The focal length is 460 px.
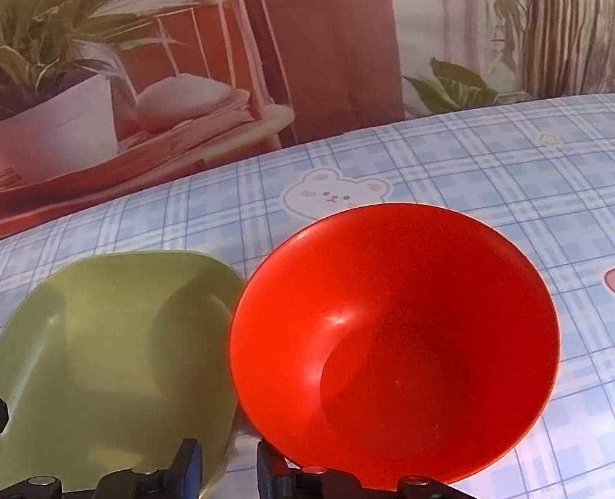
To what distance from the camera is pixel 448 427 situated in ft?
0.574

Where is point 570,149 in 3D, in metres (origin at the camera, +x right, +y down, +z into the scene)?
(0.185, -0.078, 0.289)

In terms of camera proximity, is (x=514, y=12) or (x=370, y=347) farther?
(x=514, y=12)

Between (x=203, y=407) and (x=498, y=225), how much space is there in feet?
0.599

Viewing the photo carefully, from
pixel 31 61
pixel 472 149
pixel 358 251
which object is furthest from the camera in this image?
pixel 31 61

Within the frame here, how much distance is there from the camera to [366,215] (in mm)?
197

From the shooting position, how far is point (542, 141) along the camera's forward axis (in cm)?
29.8

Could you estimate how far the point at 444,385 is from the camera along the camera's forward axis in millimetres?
189

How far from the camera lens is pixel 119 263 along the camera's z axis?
0.215 m

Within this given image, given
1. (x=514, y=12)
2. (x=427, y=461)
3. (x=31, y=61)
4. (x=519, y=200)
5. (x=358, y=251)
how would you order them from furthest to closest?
1. (x=514, y=12)
2. (x=31, y=61)
3. (x=519, y=200)
4. (x=358, y=251)
5. (x=427, y=461)

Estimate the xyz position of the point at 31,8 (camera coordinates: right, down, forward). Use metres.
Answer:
(-0.211, -0.214, 0.304)

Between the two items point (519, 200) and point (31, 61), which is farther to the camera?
point (31, 61)

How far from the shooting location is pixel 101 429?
0.178m

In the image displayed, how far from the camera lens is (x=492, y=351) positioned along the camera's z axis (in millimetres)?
177

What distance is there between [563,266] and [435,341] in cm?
8.9

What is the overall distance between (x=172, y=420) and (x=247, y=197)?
0.533 ft

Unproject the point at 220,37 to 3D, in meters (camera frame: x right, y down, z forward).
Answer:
(-0.067, -0.189, 0.379)

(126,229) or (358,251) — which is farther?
(126,229)

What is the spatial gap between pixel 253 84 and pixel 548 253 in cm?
30.1

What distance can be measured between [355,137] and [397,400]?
209mm

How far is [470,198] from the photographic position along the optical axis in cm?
26.6

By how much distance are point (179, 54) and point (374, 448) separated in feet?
1.155

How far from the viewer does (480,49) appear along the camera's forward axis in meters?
0.423
